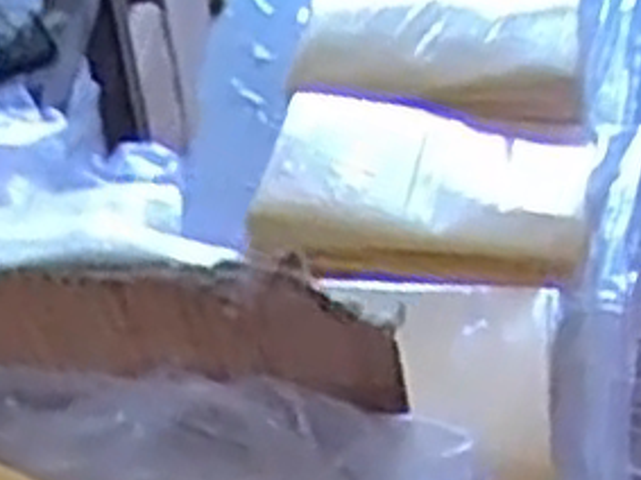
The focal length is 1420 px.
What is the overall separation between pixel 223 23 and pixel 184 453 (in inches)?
48.34

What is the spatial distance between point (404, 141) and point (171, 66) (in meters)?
0.586

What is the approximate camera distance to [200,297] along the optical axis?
0.537 meters

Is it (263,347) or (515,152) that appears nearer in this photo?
(263,347)

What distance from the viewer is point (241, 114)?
155.1cm

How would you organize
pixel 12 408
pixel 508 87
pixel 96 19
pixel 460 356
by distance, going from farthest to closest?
1. pixel 508 87
2. pixel 96 19
3. pixel 460 356
4. pixel 12 408

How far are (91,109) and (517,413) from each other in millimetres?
350

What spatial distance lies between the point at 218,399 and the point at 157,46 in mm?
907

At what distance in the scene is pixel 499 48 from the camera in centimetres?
98.3

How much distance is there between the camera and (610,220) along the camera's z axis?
35.77 inches

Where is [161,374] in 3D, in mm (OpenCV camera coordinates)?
(-64, 55, 580)

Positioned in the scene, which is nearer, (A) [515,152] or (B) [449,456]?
(B) [449,456]

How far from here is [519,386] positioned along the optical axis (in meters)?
0.772

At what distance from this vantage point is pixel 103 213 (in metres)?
0.579

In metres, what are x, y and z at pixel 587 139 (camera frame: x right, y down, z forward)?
(0.176, -0.066, 0.934)

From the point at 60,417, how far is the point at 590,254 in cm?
37.3

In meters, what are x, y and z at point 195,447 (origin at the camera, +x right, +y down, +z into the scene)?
(-0.050, 0.084, 0.579)

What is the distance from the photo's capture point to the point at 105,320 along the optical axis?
0.554 meters

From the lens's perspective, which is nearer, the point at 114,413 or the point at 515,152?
the point at 114,413

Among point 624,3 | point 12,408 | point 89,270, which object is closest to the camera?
point 89,270

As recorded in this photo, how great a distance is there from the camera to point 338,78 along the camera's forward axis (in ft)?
3.258

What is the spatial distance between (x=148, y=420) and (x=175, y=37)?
0.967 metres

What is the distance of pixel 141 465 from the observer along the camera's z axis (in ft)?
1.895
